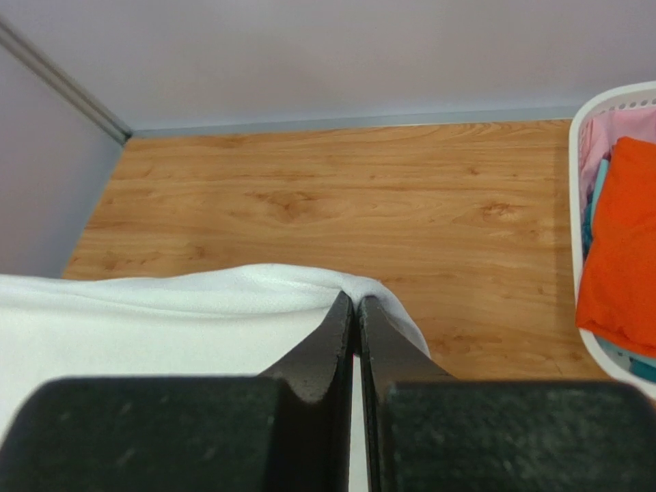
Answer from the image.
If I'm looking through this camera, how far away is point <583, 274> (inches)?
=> About 15.9 inches.
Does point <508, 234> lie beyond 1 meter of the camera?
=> No.
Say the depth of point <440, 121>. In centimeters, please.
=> About 67.4 centimeters.
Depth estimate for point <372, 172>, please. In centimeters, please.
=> About 67.5 centimeters.
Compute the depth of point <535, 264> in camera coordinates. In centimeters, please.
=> About 52.3 centimeters.
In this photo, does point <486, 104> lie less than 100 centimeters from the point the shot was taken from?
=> Yes.
